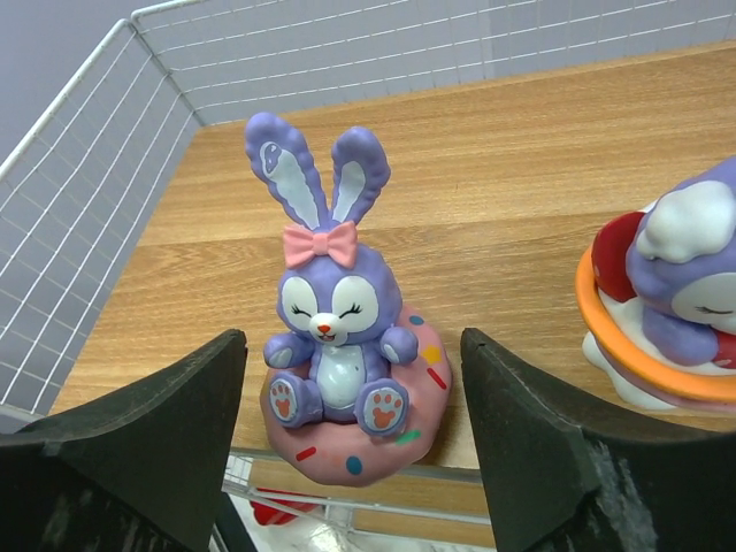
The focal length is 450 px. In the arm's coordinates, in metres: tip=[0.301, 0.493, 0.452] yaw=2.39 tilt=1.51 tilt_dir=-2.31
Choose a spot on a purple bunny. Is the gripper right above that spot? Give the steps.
Purple bunny: at (335, 312)
Spot straight below the gripper: (352, 338)
Offset right in the image ~ 0.004 m
Offset up in the image ~ -0.007 m, after correcting for the viewing angle (in raw pixels, the point is above the landing spot)
Image right, in the arm's axes = (cos(yaw), sin(yaw)) = (cos(2.39), sin(2.39)) = (-0.731, 0.683)
Image up, in the arm's axes = (-sin(yaw), cos(yaw)) = (-0.683, -0.731)
Move = offset right * image right + offset up * image up = 0.004 * (-0.731, 0.683) + (-0.007) * (-0.683, -0.731) = (0.002, 0.008) m
New position = tip + move = (0.301, 0.493) + (0.002, 0.008) = (0.303, 0.501) m
Distance to move = sqrt(0.002**2 + 0.008**2) = 0.008 m
Lined up (within 0.02 m)? 0.008 < 0.02, so yes
